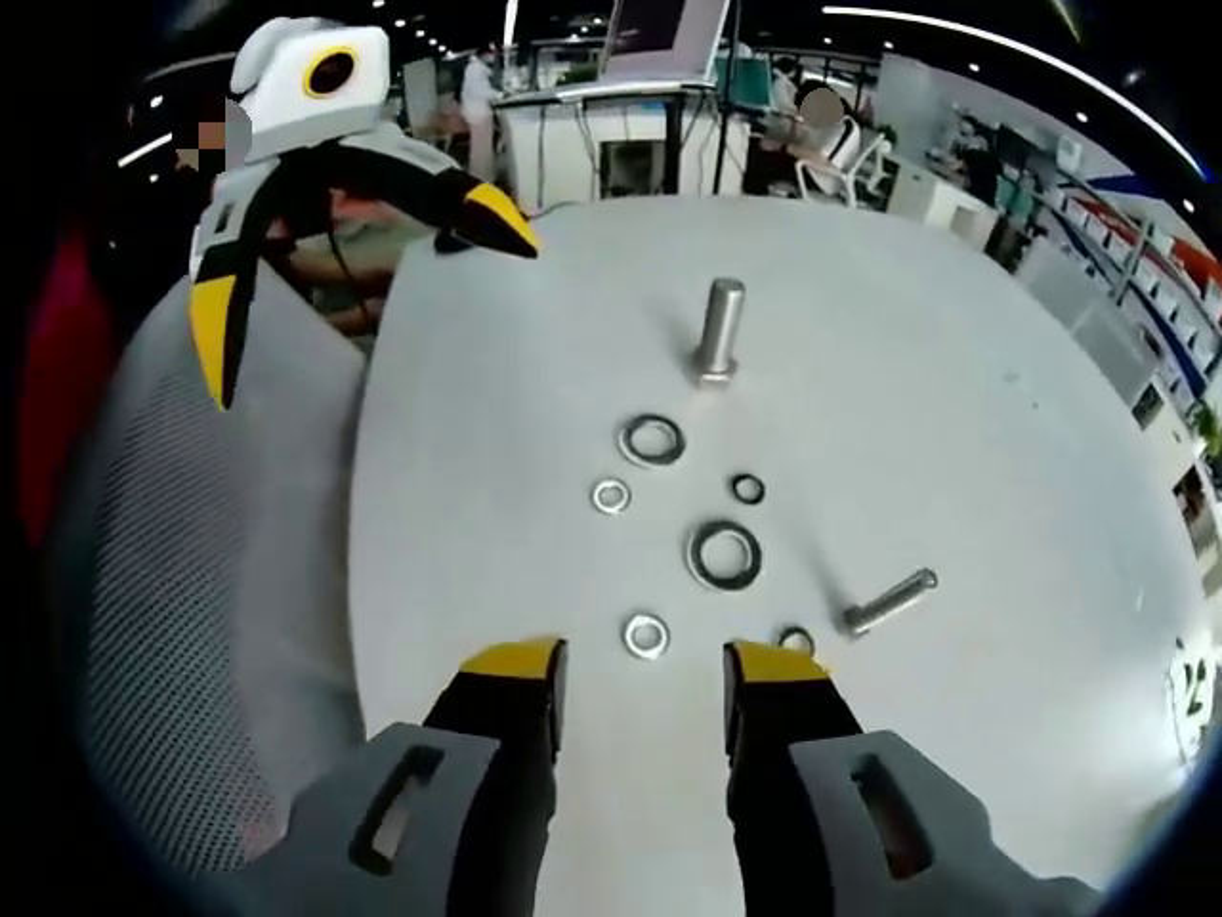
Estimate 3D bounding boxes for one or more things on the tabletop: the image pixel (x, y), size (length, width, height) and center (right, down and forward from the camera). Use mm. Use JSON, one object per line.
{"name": "silver metal bolt", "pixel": [862, 619], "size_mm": [13, 8, 58], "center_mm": [105, 58, 123]}

